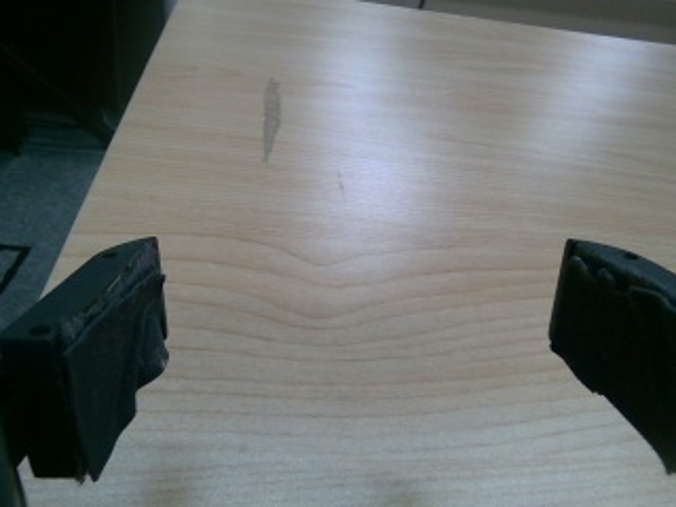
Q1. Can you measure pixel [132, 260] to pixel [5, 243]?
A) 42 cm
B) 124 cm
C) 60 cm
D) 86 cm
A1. B

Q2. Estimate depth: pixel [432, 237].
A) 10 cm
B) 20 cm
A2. B

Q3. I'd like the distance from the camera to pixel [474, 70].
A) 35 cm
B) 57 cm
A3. A

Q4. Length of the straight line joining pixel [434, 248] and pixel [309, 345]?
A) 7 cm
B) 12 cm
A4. A

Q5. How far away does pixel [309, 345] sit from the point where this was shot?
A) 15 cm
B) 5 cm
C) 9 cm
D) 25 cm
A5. A

